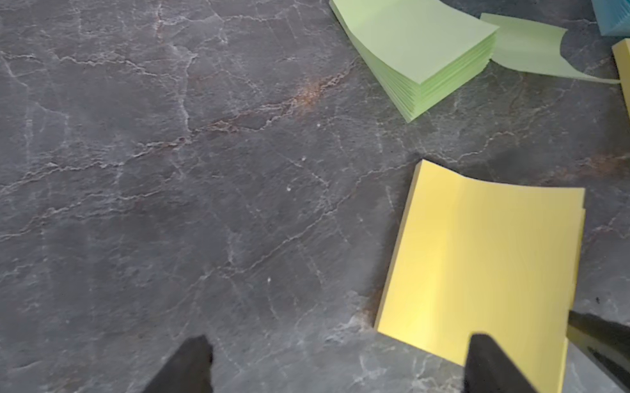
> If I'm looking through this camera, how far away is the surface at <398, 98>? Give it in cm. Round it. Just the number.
22
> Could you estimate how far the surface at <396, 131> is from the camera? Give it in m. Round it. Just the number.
0.22
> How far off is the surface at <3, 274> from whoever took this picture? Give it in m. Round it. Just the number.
0.19
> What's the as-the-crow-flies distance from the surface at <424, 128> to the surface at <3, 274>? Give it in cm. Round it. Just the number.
20
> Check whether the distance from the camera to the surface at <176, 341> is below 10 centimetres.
no
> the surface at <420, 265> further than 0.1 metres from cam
yes
